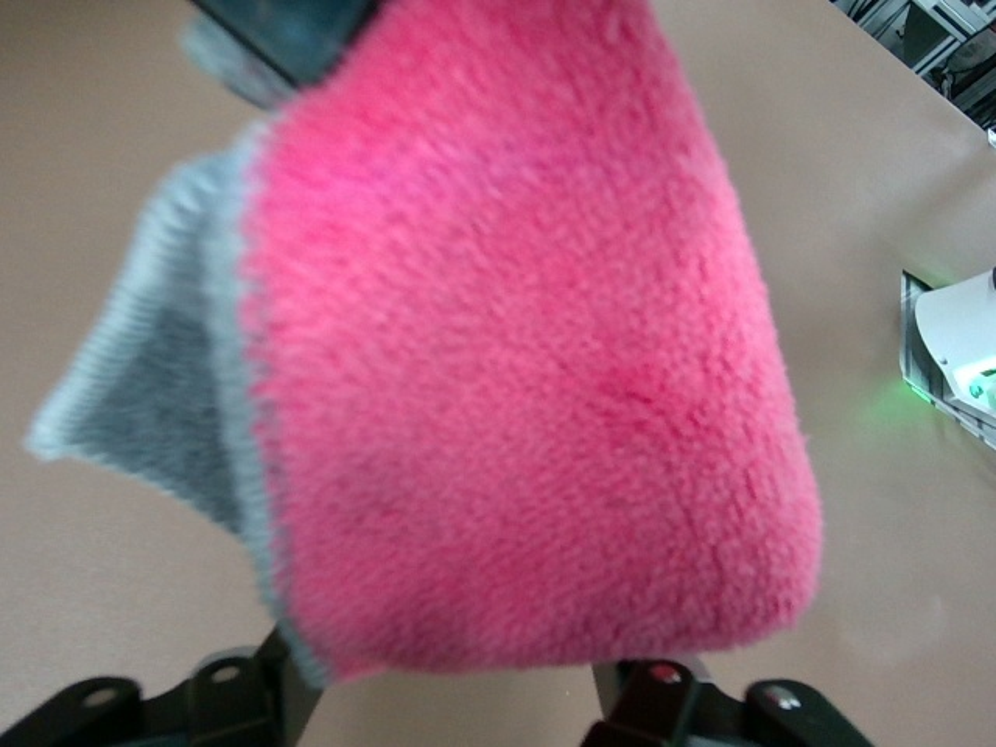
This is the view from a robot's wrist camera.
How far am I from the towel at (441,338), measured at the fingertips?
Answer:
Looks like 11.0 centimetres.
